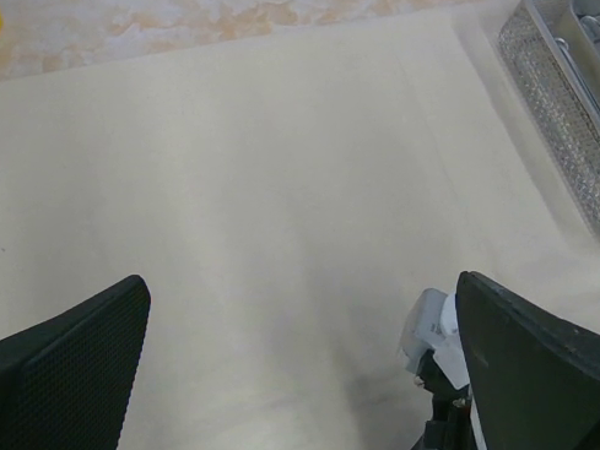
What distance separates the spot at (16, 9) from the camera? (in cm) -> Somewhere near 43.6 centimetres.
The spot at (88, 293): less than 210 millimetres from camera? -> No
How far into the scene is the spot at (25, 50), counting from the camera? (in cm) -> The spot at (25, 50) sits about 42.5 centimetres away.
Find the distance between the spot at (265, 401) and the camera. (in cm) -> It's 37.1 centimetres away.
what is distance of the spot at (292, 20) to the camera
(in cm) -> About 48.0 centimetres.
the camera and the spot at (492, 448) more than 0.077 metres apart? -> Yes
